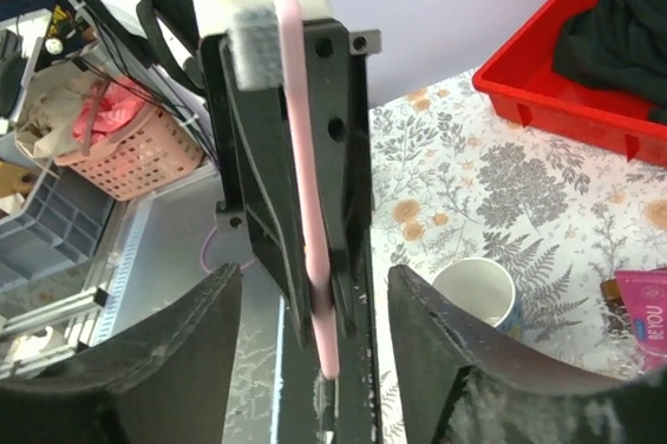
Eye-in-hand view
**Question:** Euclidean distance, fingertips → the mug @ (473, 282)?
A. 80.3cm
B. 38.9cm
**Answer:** B

